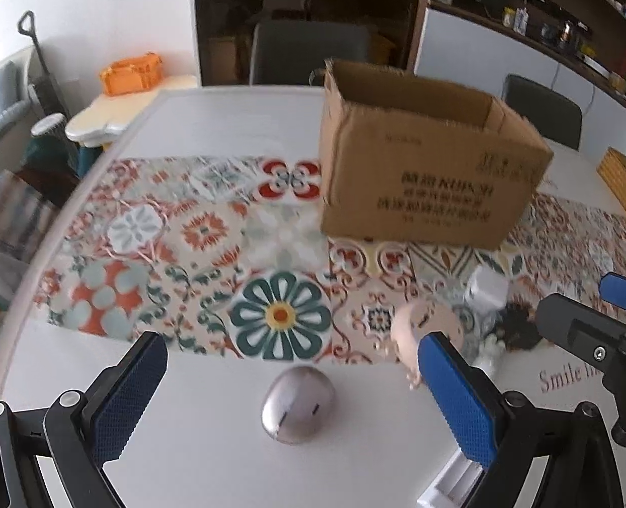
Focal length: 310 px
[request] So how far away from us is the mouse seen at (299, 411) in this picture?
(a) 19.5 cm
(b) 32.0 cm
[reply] a
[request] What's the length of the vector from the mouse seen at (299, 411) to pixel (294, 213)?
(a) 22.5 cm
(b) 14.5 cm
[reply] a
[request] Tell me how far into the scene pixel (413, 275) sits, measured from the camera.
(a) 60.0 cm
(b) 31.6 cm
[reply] b
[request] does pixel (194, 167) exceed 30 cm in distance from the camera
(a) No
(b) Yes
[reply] b
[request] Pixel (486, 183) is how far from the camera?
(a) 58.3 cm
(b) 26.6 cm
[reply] b
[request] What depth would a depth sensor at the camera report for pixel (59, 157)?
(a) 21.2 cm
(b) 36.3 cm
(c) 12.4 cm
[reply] b
